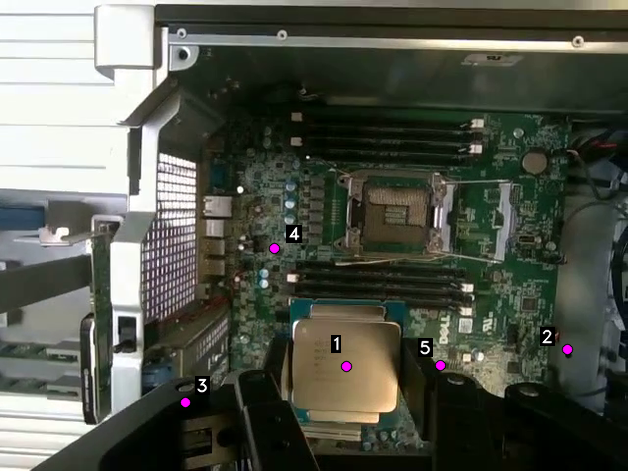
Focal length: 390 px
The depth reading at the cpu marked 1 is 13.6 cm.
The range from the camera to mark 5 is 34.8 cm.
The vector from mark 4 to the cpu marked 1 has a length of 22.2 cm.
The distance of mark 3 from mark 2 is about 37.0 cm.
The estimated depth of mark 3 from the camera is 9.2 cm.
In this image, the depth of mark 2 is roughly 34.6 cm.
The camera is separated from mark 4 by 35.0 cm.
